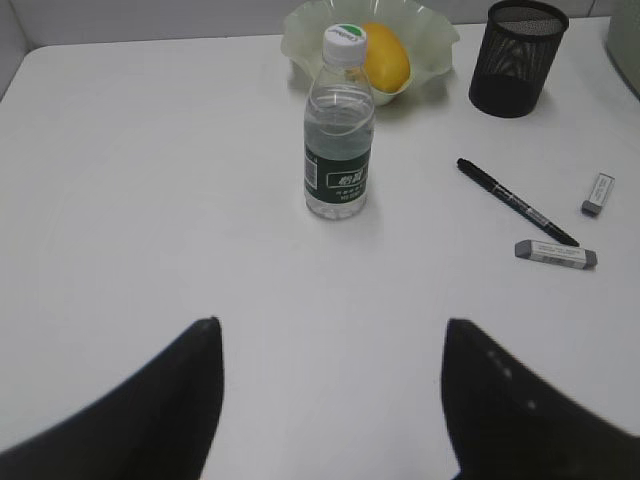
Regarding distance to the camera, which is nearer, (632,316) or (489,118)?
(632,316)

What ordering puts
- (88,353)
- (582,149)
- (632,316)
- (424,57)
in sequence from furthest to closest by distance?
(424,57), (582,149), (632,316), (88,353)

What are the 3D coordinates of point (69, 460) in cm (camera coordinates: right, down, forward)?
(-3.3, 3.1, 6.5)

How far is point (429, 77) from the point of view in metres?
0.55

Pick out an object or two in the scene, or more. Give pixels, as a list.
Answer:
- water bottle (338, 124)

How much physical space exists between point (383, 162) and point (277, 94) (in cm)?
16.6

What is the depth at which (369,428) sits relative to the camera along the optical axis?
1.115 ft

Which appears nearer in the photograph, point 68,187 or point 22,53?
point 68,187

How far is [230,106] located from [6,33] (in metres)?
0.29

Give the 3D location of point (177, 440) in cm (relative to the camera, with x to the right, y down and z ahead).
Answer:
(-2.6, 4.0, 9.0)

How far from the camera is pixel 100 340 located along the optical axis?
37.9 centimetres

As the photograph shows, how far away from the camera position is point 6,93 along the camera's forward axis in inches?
22.96

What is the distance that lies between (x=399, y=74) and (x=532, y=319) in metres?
0.30

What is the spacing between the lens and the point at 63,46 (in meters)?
0.65

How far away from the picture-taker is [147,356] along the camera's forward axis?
37.1 centimetres

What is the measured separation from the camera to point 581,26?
70.8cm

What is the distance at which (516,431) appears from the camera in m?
0.08

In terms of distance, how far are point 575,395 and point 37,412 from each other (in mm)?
379
